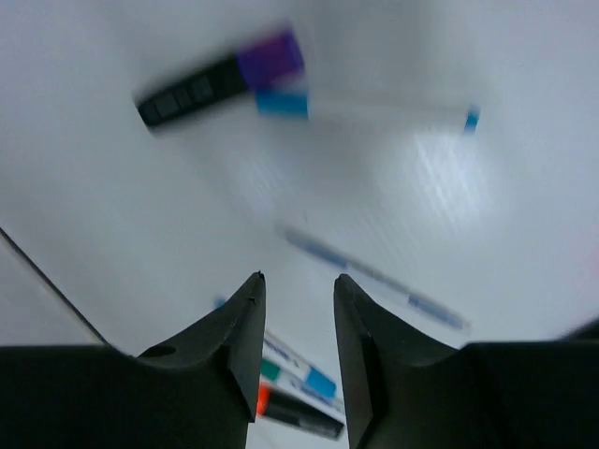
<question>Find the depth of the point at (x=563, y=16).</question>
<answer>0.177 m</answer>
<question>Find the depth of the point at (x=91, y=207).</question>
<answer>0.273 m</answer>
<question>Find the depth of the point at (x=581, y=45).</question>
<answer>0.181 m</answer>
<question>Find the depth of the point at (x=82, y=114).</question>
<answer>0.242 m</answer>
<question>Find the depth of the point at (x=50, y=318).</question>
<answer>0.324 m</answer>
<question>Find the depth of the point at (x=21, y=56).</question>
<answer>0.232 m</answer>
